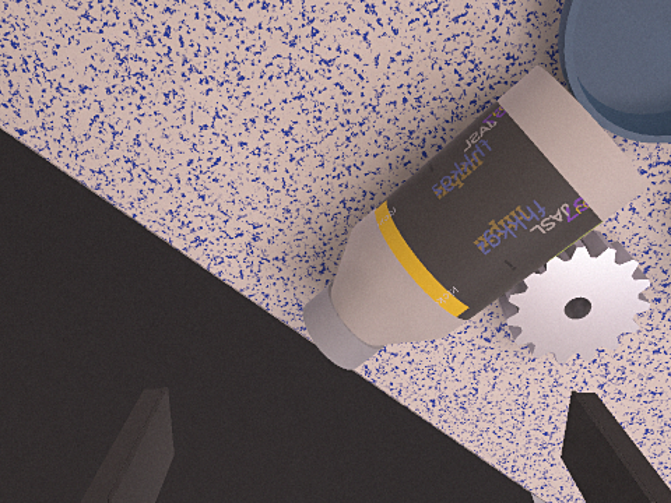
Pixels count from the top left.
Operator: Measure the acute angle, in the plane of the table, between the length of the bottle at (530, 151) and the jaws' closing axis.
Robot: ~46 deg
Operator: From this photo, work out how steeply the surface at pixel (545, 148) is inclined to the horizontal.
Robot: ~34 deg
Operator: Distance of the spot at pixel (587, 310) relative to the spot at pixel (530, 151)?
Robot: ~9 cm
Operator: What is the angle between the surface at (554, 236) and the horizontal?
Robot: ~21 deg
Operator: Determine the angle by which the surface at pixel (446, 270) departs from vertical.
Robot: ~78 deg
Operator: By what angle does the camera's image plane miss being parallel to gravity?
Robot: ~61 deg
